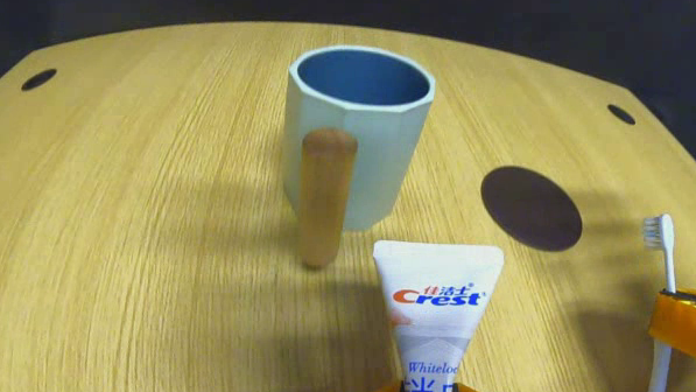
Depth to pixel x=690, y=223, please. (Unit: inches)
13.6
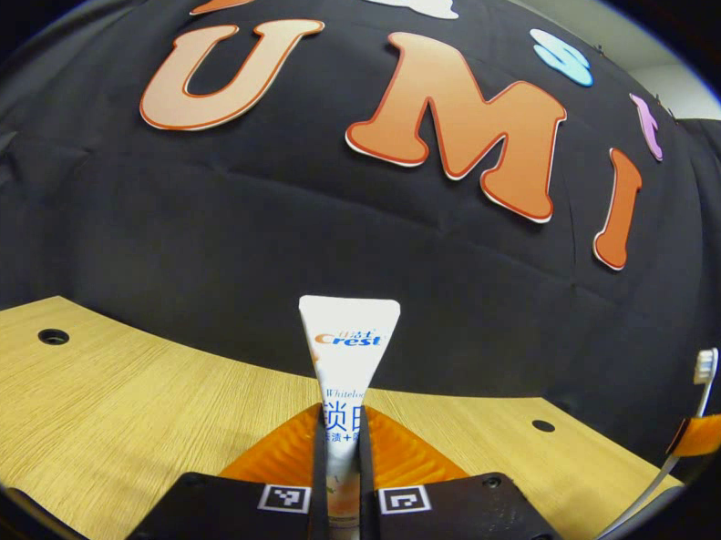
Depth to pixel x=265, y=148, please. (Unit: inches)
14.8
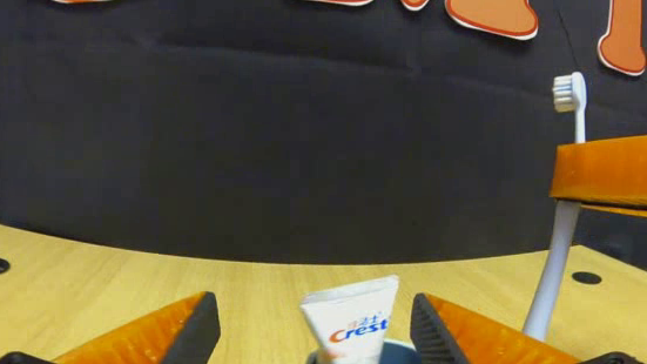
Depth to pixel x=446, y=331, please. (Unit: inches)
4.7
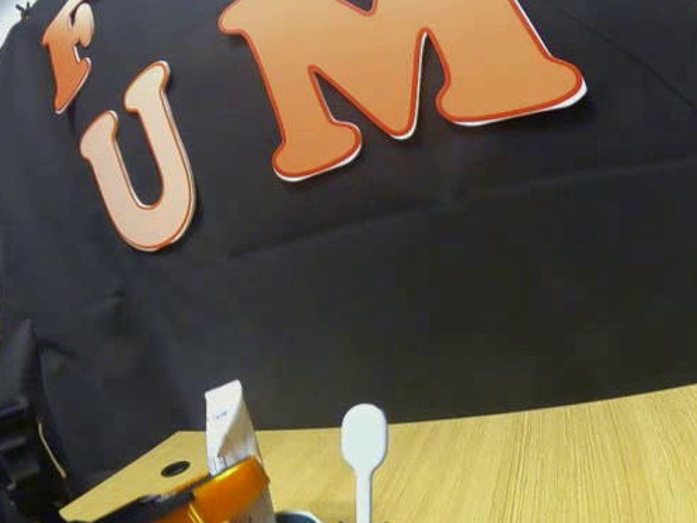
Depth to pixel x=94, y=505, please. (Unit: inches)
20.9
